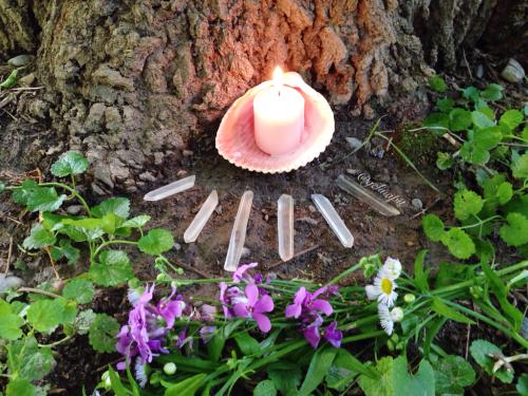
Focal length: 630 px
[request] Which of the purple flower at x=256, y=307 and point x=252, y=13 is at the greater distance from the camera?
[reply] point x=252, y=13
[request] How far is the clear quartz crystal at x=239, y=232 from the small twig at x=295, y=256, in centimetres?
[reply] about 4.9 centimetres
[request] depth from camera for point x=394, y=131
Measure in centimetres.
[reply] about 57.2 centimetres
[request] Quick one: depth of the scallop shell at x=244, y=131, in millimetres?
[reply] about 573 millimetres
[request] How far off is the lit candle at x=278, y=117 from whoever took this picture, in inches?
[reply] about 20.7 inches
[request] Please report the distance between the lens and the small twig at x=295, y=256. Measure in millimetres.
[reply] about 505 millimetres
